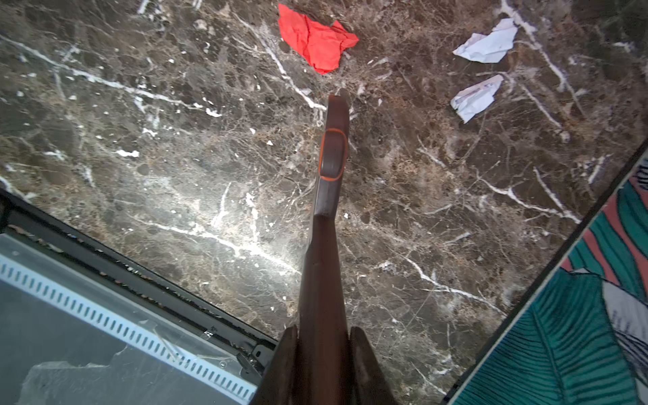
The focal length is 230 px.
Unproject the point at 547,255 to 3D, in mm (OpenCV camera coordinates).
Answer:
(358, 66, 359)

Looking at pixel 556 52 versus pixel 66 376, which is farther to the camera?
pixel 66 376

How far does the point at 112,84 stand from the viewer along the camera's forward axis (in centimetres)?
30.9

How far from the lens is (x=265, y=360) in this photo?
37.9 centimetres

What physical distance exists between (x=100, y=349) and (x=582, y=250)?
83.2cm

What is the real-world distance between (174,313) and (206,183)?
21.0 cm

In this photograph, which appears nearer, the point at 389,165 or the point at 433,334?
the point at 389,165

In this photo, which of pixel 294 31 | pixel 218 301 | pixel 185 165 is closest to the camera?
pixel 294 31

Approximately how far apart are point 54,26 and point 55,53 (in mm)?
30

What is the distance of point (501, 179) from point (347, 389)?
38.2cm

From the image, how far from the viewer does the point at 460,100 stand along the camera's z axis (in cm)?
30.1

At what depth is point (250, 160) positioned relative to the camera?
1.080 feet

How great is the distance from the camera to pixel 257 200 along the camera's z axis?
0.339 meters

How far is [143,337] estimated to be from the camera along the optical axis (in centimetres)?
37.3

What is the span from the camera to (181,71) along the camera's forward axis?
1.008 feet

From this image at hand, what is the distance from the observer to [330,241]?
0.134 metres

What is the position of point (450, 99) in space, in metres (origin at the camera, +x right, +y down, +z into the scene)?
(0.181, -0.146, 0.318)

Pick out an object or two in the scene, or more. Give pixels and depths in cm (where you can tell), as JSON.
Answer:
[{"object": "dark brown hand brush", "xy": [329, 175]}, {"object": "red crumpled paper scrap", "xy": [316, 42], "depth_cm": 29.4}]
